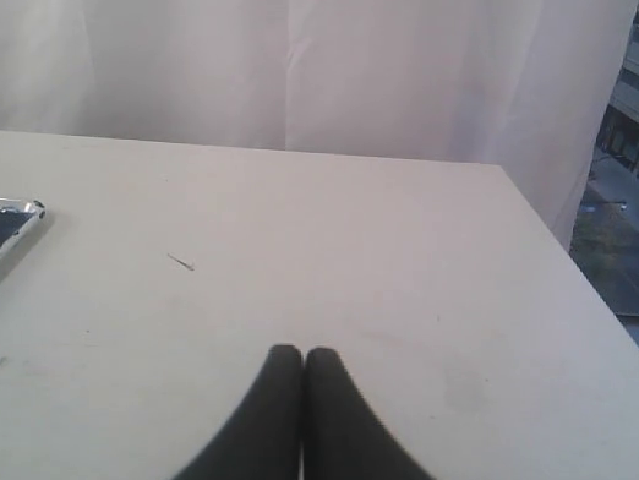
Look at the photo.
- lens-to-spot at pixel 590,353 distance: 43.6 cm.
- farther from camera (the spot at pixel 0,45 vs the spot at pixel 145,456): The spot at pixel 0,45.
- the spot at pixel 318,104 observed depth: 73.4 cm.
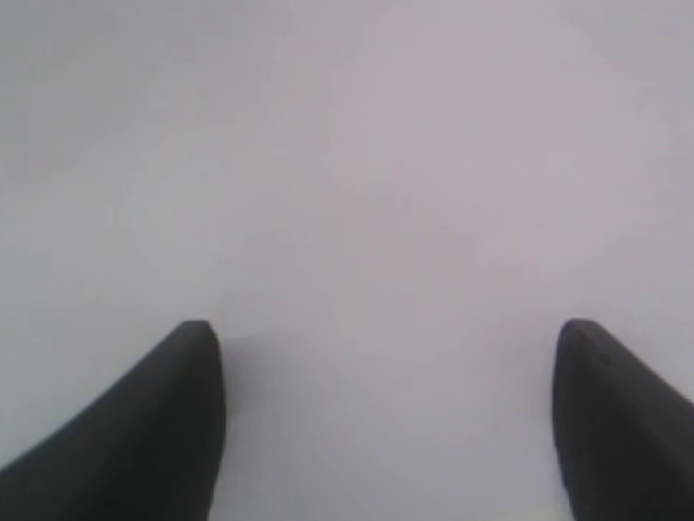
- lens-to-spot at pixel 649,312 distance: 13.5 cm.
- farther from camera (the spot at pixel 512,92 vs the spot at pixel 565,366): The spot at pixel 512,92.
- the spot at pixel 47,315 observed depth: 14.2 cm.
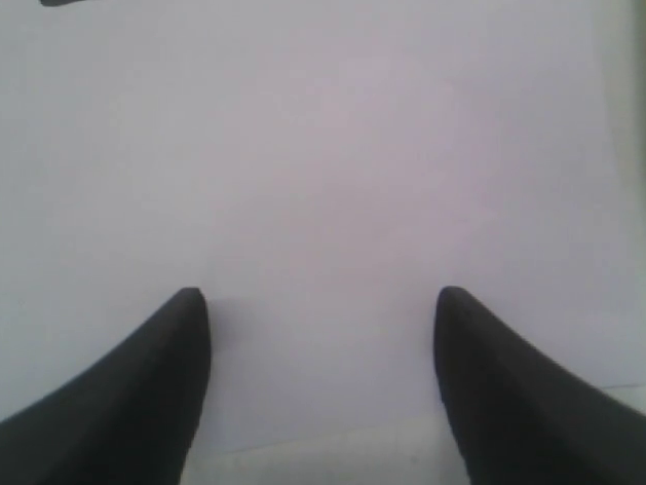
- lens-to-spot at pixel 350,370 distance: 13.8 cm.
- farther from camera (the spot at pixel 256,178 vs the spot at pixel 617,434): The spot at pixel 256,178.
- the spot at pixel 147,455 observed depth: 8.6 cm.
